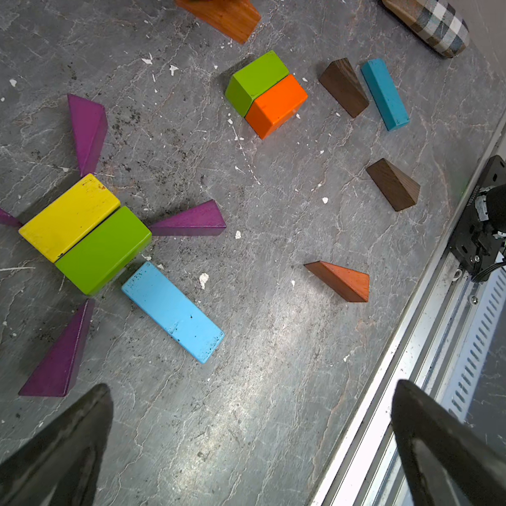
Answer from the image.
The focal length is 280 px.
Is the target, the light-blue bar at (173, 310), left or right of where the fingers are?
That's left.
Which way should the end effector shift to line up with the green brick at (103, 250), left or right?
I'd say left.
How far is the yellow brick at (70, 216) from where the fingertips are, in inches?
The yellow brick at (70, 216) is 7.0 in away.
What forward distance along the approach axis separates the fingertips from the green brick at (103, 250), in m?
About 0.115 m along the axis.
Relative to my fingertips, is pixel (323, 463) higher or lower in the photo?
Pixel (323, 463) is lower in the photo.
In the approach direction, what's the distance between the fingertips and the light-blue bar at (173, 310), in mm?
114 mm or so.
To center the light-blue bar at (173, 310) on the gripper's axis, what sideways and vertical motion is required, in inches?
It's 2.4 in to the left and 2.3 in down in the gripper's frame.
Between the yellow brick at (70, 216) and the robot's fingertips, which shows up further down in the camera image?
The robot's fingertips are further down in the camera image.
